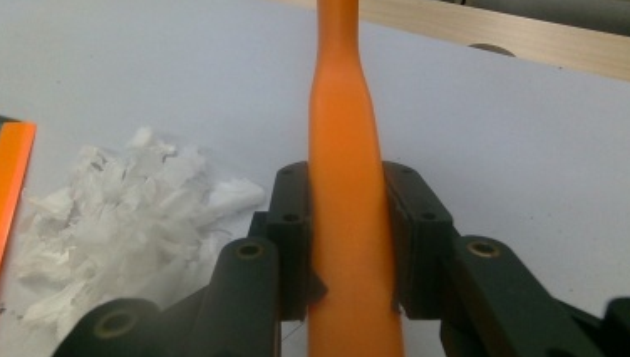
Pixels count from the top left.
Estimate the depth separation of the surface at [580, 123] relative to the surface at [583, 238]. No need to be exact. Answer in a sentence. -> The depth gap between the surface at [583, 238] and the farther surface at [580, 123] is 0.05m.
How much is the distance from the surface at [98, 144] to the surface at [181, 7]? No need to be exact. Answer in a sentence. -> Between the surface at [98, 144] and the surface at [181, 7], the distance is 0.17m.
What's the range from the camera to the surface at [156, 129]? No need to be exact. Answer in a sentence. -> In this image, the depth of the surface at [156, 129] is roughly 0.23m.
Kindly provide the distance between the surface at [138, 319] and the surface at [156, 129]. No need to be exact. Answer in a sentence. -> The distance from the surface at [138, 319] to the surface at [156, 129] is 0.20m.
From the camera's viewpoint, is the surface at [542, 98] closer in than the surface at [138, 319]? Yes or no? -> No.
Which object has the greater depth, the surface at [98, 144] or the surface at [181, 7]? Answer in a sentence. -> Comparing the surface at [181, 7] and the surface at [98, 144], the more distant object is the surface at [181, 7].
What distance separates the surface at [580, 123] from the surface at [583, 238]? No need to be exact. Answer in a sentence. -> The distance from the surface at [580, 123] to the surface at [583, 238] is 0.09m.
